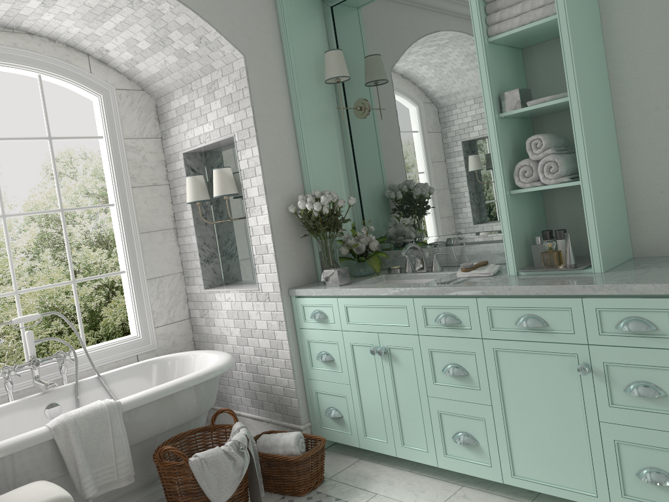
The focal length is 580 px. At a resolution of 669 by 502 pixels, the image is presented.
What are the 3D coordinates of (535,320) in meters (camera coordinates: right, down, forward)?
(0.95, 0.44, 2.73)

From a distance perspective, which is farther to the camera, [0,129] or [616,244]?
[0,129]

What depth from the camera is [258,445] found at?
351 centimetres

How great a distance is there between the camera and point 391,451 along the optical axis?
3.50 meters

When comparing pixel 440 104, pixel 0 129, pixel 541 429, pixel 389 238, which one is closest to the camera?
pixel 541 429

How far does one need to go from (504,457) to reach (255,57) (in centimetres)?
290

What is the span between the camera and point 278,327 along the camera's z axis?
3.99 meters

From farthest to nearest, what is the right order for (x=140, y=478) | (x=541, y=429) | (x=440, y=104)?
(x=440, y=104), (x=140, y=478), (x=541, y=429)

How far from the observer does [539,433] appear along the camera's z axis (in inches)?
111

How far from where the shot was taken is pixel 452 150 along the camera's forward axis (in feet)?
12.4

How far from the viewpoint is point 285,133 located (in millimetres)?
4081

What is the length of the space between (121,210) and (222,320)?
1.14 m

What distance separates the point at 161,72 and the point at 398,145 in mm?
1877

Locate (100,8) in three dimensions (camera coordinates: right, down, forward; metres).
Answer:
(-1.50, -1.40, 3.72)

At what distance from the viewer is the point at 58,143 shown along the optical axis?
9120mm

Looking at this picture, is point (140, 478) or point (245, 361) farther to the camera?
point (245, 361)

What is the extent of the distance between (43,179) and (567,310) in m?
8.44

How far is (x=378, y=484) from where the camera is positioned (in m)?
3.40

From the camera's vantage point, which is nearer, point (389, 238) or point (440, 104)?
point (440, 104)

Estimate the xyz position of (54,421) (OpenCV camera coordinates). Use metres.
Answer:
(-1.43, 1.00, 2.96)

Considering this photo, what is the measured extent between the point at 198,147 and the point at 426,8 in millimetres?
1922

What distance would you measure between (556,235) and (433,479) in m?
1.57

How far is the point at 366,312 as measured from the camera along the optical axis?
3511 mm
